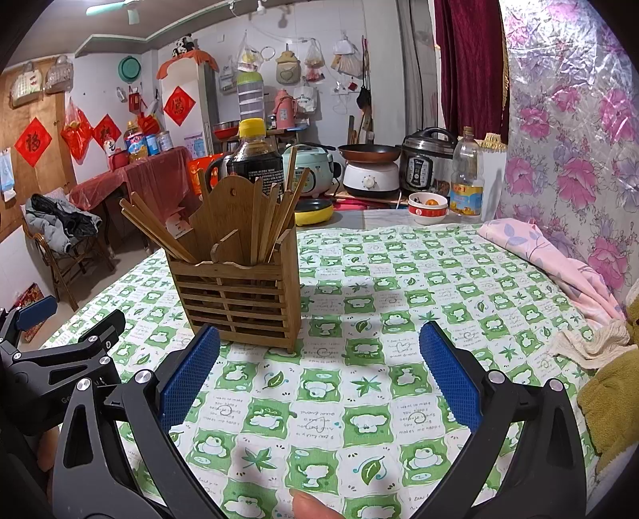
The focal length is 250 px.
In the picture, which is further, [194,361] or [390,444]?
[390,444]

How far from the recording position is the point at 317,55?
1805 mm

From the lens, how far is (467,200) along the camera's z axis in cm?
62.2

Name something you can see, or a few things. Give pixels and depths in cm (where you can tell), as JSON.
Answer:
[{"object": "bowl", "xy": [427, 208], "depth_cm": 61.7}, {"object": "oil bottle", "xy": [466, 176], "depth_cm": 61.3}, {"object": "dark sauce bottle", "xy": [256, 156], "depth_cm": 27.1}, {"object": "pink cloth", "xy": [555, 264]}]

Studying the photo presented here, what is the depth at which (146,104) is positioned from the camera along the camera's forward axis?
199.6cm

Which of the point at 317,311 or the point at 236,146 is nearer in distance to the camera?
the point at 317,311

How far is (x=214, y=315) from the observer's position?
0.913 ft

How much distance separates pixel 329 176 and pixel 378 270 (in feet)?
2.07

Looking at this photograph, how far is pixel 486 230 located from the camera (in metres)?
0.51

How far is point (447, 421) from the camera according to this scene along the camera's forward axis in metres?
0.17

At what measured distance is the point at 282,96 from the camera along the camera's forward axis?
5.855 feet

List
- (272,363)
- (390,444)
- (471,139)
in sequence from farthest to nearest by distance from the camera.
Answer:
(471,139), (272,363), (390,444)

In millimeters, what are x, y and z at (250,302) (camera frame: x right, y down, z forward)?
(-74, 50, 253)

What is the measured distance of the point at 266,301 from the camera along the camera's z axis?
25.1 centimetres

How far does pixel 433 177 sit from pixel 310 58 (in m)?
1.98

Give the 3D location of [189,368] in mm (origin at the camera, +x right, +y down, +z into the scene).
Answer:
(-47, 41, 73)

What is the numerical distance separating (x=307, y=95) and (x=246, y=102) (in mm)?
577

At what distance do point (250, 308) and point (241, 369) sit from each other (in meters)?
0.07
